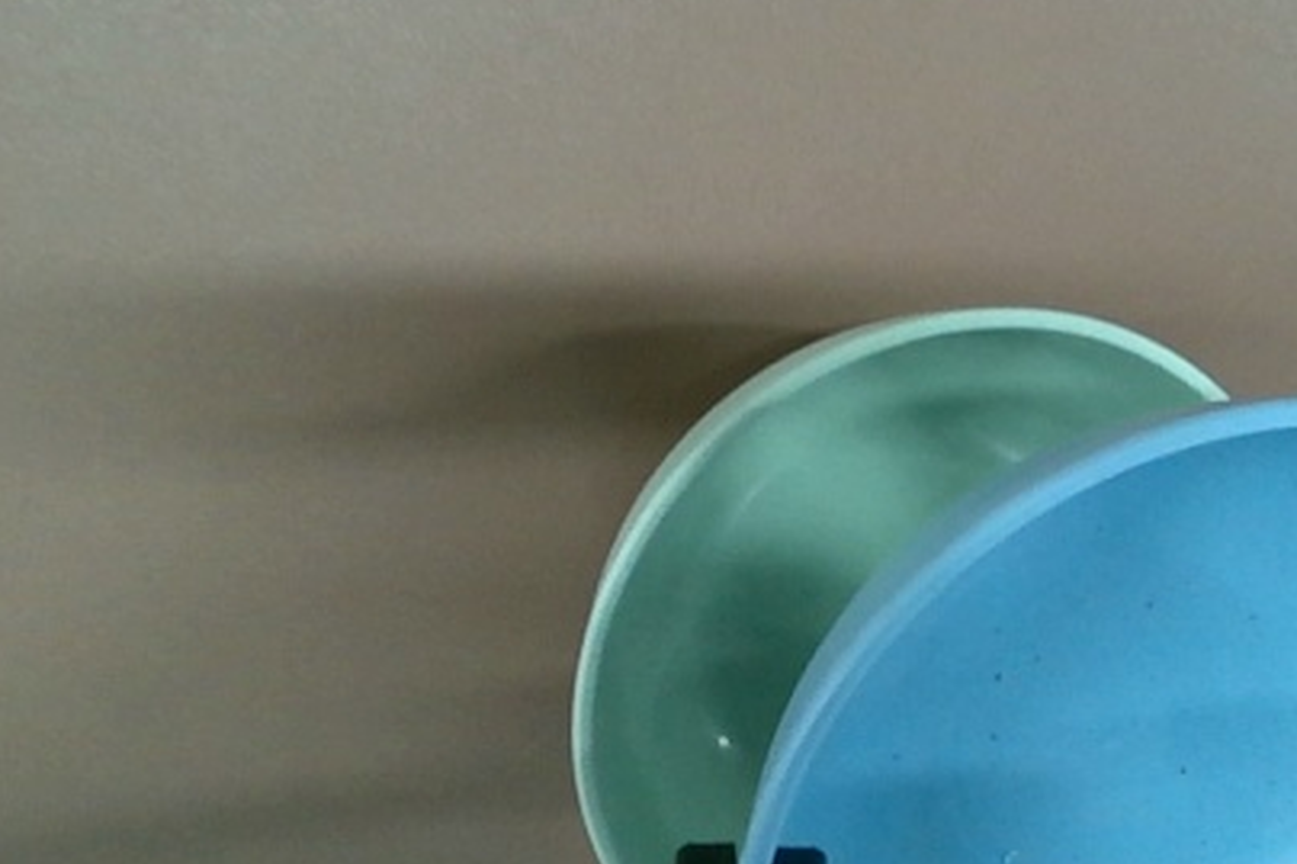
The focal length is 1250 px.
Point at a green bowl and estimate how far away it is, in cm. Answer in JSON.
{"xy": [810, 473], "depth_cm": 23.8}
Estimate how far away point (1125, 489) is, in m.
0.16
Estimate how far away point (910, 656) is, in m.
0.16
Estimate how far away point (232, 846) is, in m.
0.24
